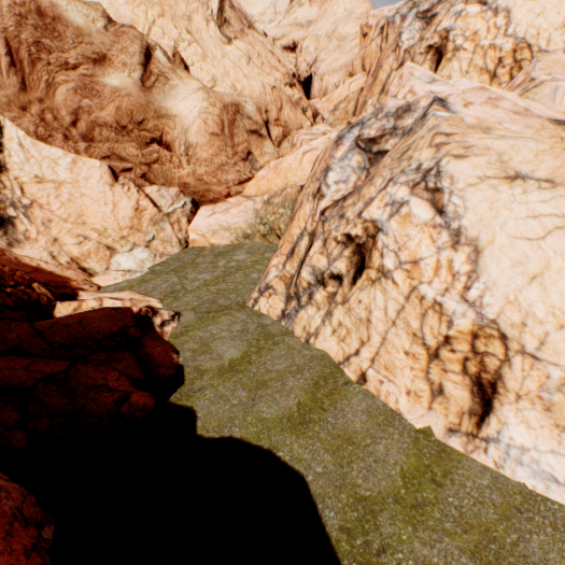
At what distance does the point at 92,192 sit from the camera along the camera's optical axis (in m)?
20.3

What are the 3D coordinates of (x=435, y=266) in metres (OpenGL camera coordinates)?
(3.61, 0.36, -8.16)

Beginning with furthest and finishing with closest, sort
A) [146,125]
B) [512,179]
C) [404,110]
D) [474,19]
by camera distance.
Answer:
[474,19] → [146,125] → [404,110] → [512,179]

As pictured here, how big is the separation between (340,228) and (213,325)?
611 cm

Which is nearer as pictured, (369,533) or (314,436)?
(369,533)

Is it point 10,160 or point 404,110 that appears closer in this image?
point 404,110

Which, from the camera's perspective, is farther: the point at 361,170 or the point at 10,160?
the point at 10,160

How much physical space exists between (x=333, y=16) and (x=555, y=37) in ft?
167

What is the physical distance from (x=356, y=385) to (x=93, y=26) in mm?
23417

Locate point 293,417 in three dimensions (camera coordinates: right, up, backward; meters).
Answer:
(0.28, -3.52, -8.79)

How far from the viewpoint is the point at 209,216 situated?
2294 centimetres

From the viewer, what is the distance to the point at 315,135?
2563 cm

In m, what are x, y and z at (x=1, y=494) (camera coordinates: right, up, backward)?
(-4.87, -3.68, -5.80)

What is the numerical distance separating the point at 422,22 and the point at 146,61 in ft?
81.1

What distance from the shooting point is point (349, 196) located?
11.9 meters

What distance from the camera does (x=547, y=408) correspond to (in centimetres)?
696

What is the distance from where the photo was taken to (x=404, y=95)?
47.6ft

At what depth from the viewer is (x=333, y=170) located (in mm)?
12347

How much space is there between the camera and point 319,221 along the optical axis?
11424 mm

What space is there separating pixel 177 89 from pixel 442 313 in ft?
70.9

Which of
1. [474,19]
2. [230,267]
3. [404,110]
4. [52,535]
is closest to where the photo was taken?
[52,535]

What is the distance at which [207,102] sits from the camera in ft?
73.6

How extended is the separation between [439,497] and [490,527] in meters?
0.91
